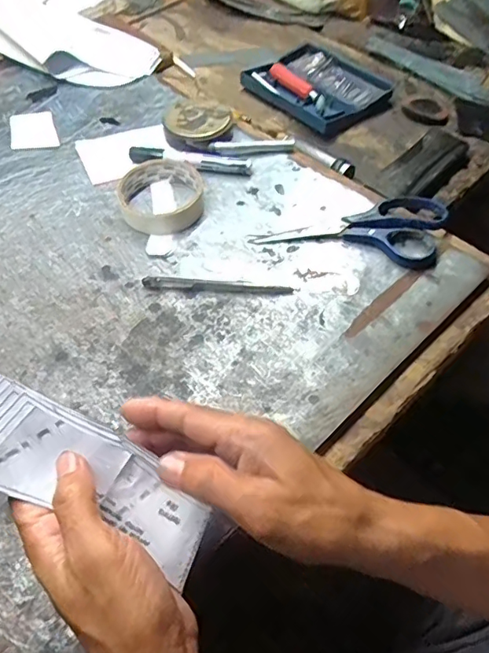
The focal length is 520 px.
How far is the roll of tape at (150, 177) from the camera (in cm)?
51.7
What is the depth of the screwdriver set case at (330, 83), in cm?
67.4
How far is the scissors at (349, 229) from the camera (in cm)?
48.3
